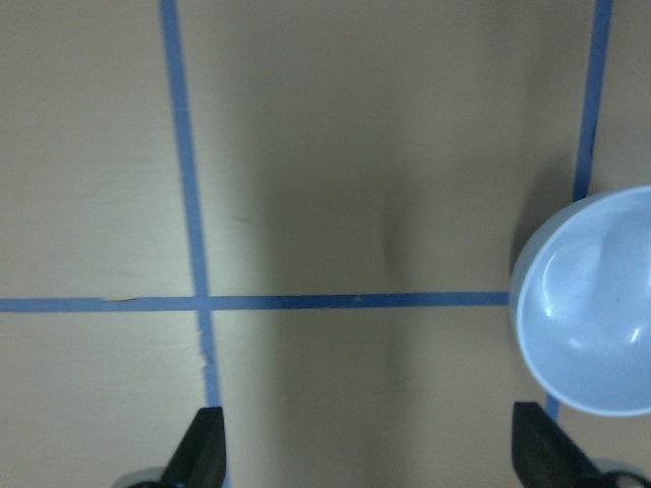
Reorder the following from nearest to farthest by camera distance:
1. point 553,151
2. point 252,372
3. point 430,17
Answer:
point 430,17, point 553,151, point 252,372

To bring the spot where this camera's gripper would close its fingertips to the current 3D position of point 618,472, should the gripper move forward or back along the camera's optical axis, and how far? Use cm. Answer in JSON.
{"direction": "back", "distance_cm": 5.6}

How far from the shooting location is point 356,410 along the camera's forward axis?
332 millimetres

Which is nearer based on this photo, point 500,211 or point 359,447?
point 500,211

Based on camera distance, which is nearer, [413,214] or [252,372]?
[413,214]

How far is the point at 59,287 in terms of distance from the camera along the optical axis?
0.304 metres

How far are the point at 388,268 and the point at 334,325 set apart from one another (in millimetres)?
53

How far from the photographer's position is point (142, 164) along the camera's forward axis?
0.284 m

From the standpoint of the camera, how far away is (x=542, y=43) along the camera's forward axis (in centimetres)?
26.9

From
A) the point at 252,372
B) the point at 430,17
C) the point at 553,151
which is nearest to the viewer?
the point at 430,17

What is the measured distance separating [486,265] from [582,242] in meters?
0.057

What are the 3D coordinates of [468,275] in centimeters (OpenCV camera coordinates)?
(9.1, 1.9, 30.6)

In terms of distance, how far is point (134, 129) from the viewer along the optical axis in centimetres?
27.9

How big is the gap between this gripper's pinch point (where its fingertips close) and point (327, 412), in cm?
18.3

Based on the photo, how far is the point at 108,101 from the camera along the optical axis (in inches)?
10.78

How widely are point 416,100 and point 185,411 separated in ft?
0.846

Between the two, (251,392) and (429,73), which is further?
(251,392)

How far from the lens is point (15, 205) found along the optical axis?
0.290m

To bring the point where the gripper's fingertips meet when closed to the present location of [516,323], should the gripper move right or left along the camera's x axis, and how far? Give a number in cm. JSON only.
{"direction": "right", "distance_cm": 9.0}

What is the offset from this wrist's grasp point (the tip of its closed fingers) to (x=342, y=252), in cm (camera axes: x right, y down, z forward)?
(-0.3, -5.3, 14.1)

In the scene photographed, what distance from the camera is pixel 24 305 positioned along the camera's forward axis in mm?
307

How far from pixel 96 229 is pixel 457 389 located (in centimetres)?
26.2

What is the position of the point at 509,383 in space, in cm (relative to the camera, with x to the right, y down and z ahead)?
(12.6, 9.6, 32.9)

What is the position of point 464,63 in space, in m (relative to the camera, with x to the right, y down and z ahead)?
(0.078, -0.105, 0.272)

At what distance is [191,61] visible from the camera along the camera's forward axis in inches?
10.61

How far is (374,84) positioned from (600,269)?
17.8 cm

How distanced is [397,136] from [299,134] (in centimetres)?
5.8
